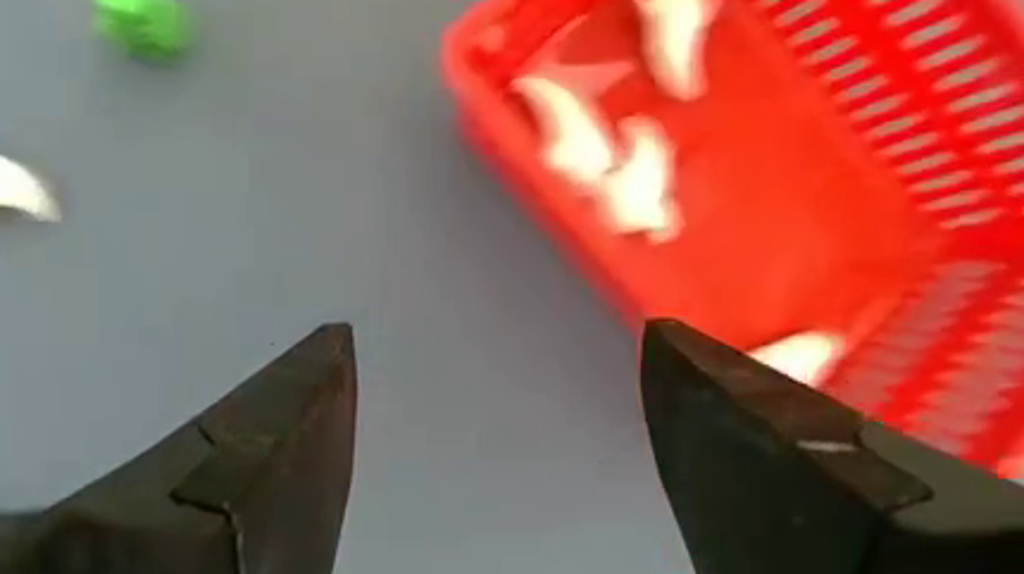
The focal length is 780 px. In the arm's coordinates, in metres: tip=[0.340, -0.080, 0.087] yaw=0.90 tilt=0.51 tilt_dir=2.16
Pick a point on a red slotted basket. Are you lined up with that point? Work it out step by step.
Red slotted basket: pixel (927, 201)
Where the gripper would land: (404, 357)
Gap right in the image: about 0.150 m
Gap up in the image: about 0.044 m
Image right, in the arm's axes = (cos(yaw), sin(yaw)) = (cos(0.90), sin(0.90)) = (0.622, 0.783)
Image up, in the arm's axes = (-sin(yaw), cos(yaw)) = (-0.783, 0.622)
Move = gap right * image right + gap up * image up = 0.150 * (0.622, 0.783) + 0.044 * (-0.783, 0.622) = (0.059, 0.145) m
Goal = tip + move = (0.340, -0.080) + (0.059, 0.145) = (0.399, 0.065) m
Distance to move = sqrt(0.059^2 + 0.145^2) = 0.157 m
Lined up (within 0.02 m)? 0.157 >= 0.02, so no
